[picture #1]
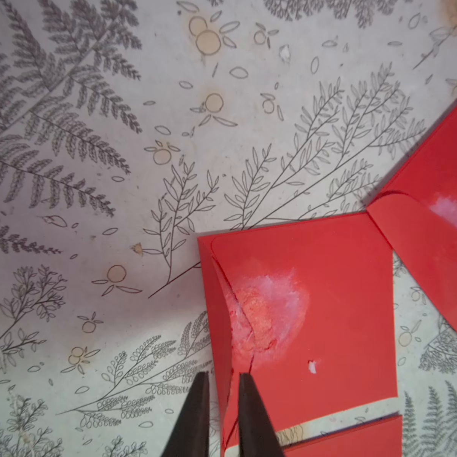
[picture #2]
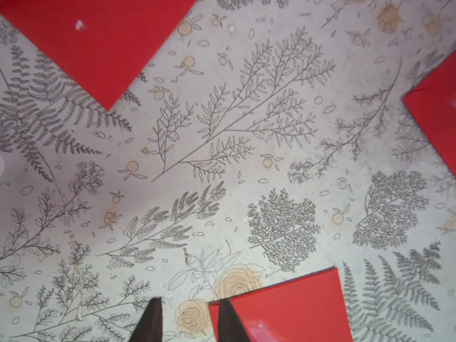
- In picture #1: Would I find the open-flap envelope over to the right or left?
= right
